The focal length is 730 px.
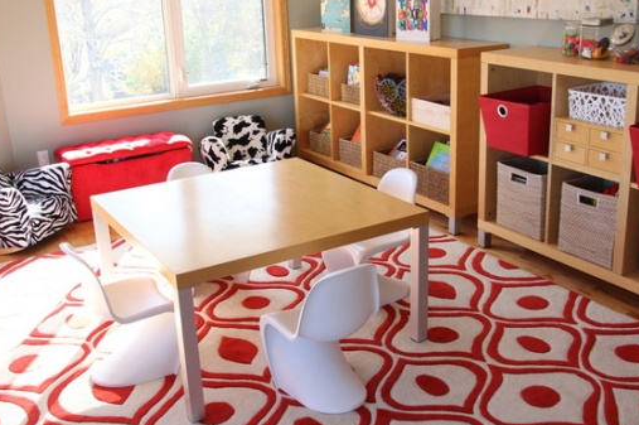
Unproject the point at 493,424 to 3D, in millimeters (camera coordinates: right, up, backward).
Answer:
(584, -710, -2460)

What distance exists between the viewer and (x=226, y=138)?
5.31 m

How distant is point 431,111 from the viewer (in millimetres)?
4104

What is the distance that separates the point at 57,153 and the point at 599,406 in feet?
11.9

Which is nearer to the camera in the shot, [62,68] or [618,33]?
[618,33]

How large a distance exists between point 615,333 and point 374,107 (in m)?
2.22

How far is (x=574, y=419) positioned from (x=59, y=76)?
3.77 metres

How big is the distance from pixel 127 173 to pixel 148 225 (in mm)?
1996

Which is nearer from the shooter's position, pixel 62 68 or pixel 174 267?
pixel 174 267

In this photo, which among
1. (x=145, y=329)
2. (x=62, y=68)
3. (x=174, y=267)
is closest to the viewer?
(x=174, y=267)

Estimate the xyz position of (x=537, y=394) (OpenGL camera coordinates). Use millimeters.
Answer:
(780, -649, -2620)

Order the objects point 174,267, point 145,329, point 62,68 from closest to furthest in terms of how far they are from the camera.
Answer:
point 174,267 < point 145,329 < point 62,68

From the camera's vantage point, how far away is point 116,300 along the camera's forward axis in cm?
280

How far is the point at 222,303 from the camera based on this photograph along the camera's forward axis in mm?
3427

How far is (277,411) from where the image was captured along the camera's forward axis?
259cm

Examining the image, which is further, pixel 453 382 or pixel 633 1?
pixel 633 1

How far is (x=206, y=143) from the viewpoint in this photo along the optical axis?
16.7 feet

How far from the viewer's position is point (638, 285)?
3089 millimetres

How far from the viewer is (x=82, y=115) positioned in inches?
192

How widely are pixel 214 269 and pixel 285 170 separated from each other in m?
1.13

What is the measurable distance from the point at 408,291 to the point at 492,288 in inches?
15.9

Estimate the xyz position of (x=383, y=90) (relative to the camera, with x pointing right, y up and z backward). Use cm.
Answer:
(40, 75, -449)

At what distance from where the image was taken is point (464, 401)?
2.59 metres
